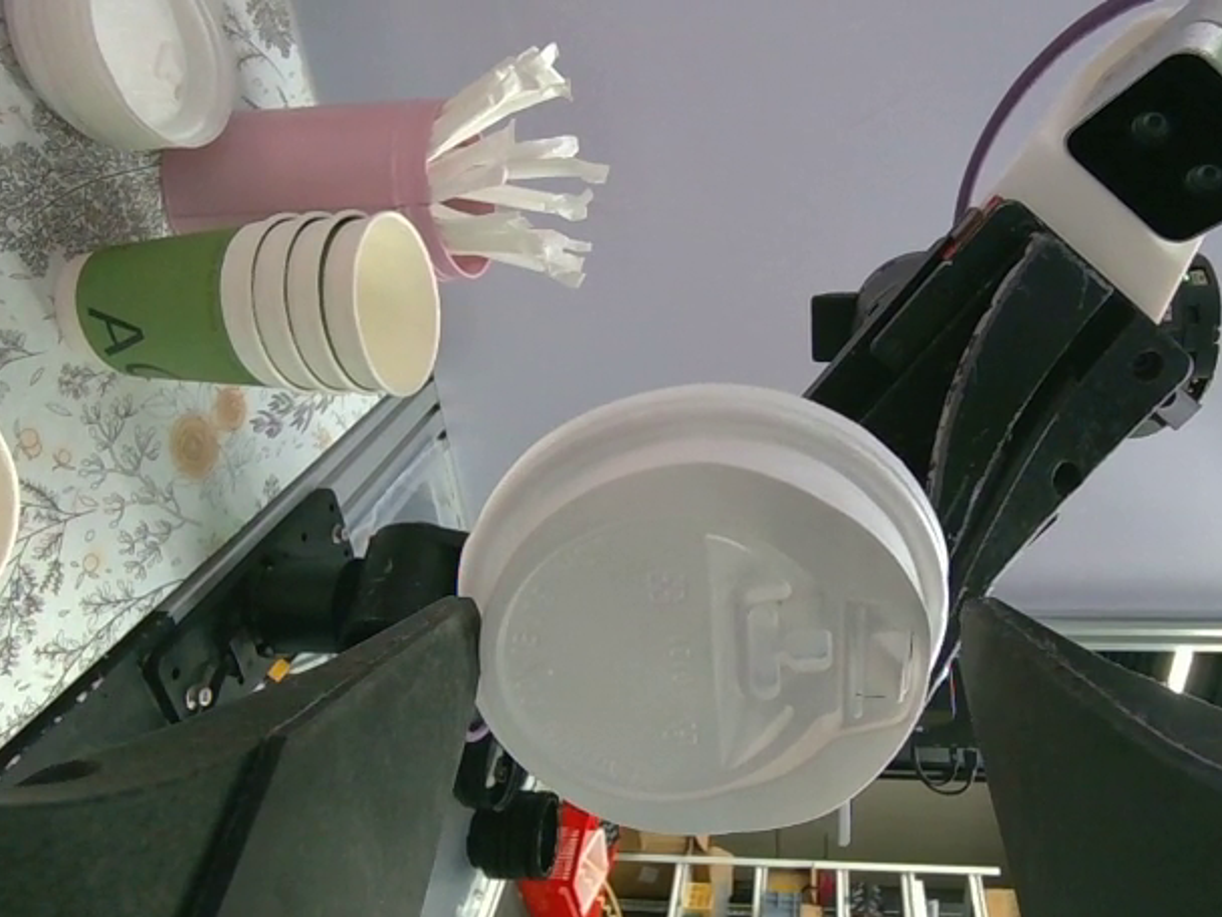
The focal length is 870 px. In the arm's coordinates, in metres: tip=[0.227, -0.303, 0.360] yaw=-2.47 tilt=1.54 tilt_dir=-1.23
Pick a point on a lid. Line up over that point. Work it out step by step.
Lid: pixel (704, 562)
Spot straight below the gripper: (723, 600)
Gap right in the picture: about -0.010 m
Gap up in the picture: about 0.004 m
Picture right, in the arm's axes = (cos(yaw), sin(yaw)) = (cos(-2.47), sin(-2.47)) = (-0.783, -0.622)
Picture up, in the arm's axes = (-sin(yaw), cos(yaw)) = (0.622, -0.783)
Move = gap right * picture right + gap up * picture up = -0.010 * (-0.783, -0.622) + 0.004 * (0.622, -0.783) = (0.010, 0.003) m
Goal = tip + move = (0.227, -0.303) + (0.010, 0.003) = (0.237, -0.300) m
Length of the move = sqrt(0.010^2 + 0.003^2) = 0.010 m
Already lined up (within 0.02 m)? 0.010 < 0.02, so yes
